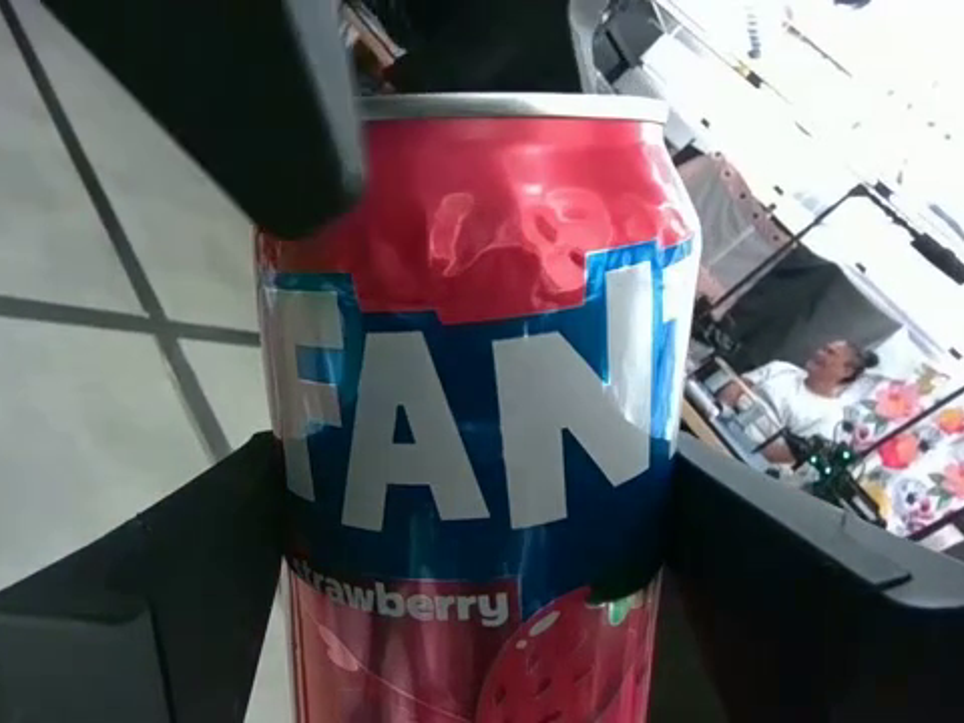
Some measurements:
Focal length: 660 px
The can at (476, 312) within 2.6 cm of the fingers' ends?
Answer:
no
